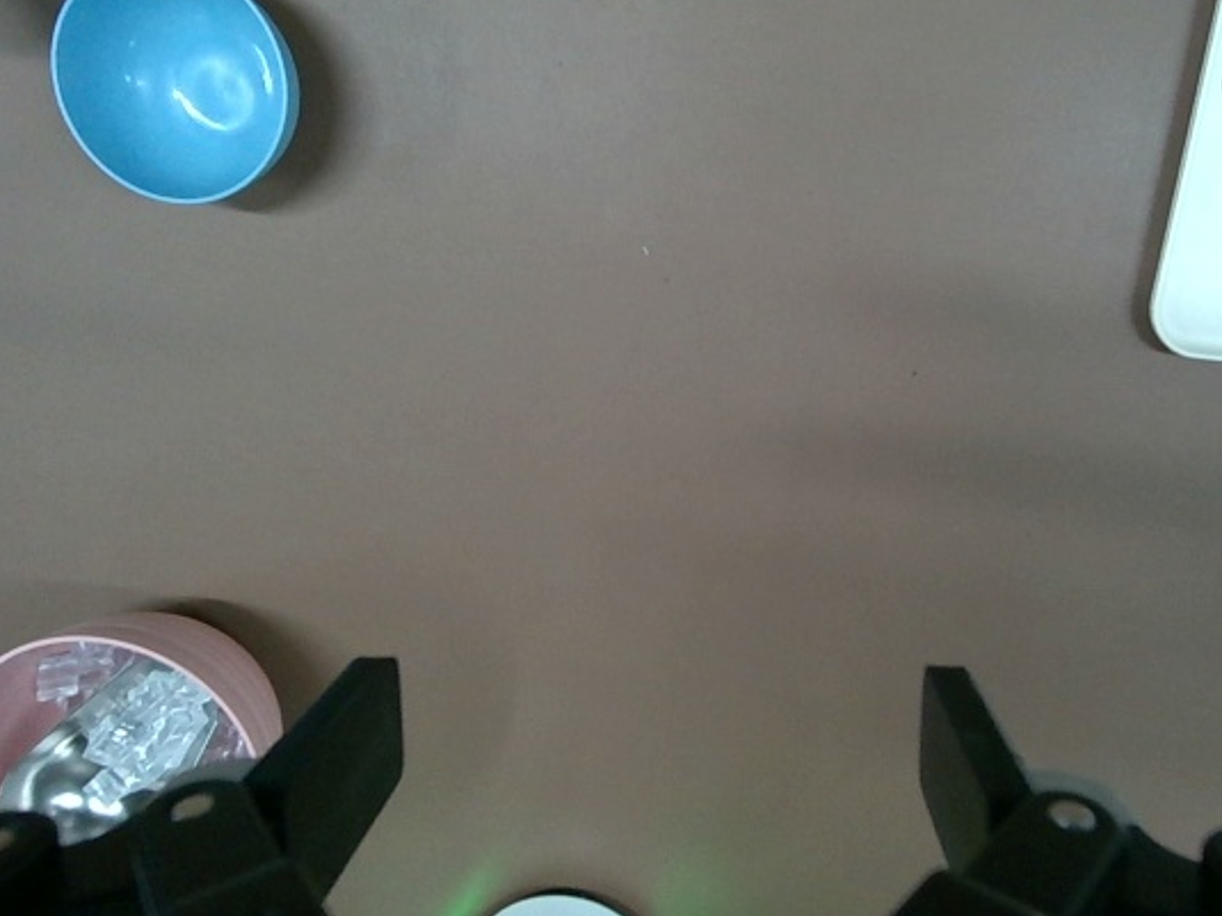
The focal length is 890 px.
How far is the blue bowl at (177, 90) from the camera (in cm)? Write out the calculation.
Real span ≈ 13.3 cm
Opposite edges: (92, 158), (250, 0)
Apparent span = √((250 − 92)² + (158 − 0)²) = 223 px
Depth = focal length × real span / apparent span = 890 × 13.3 / 223 = 53.1 cm
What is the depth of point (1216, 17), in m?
0.53
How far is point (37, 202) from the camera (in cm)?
56.8
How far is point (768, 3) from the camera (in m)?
0.53
